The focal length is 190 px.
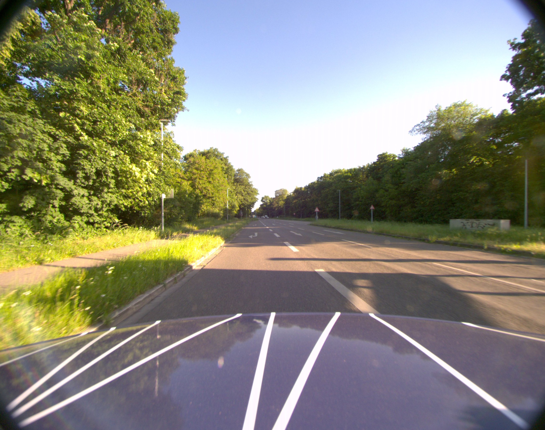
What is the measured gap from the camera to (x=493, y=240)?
8.61 meters

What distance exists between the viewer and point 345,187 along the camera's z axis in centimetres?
5425

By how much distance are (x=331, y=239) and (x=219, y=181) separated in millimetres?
36207

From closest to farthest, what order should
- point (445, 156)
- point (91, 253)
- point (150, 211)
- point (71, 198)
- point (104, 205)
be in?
point (91, 253)
point (71, 198)
point (104, 205)
point (150, 211)
point (445, 156)

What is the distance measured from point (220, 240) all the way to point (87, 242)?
6.30 metres

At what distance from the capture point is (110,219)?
36.1 feet

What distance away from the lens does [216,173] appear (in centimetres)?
4030

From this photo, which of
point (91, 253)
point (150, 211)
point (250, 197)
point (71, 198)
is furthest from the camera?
point (250, 197)

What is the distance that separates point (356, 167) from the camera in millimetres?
62431

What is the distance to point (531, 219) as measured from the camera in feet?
58.2

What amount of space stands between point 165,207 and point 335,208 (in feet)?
155

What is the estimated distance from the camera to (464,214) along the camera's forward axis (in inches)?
907

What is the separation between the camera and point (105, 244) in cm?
909

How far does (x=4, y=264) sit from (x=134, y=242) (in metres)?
4.69

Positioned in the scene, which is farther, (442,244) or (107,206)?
(107,206)

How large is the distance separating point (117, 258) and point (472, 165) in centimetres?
3852

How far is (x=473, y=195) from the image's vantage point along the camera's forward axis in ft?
71.6

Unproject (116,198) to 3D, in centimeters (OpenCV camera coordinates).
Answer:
(-830, -100, 1010)

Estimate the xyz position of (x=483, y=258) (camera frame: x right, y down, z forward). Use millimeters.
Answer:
(7226, 1435, 6589)

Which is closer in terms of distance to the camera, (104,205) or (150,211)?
(104,205)

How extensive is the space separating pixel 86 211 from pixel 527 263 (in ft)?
54.9

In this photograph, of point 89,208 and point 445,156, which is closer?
point 89,208

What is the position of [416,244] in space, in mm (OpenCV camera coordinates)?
(7454, 1403, 9956)
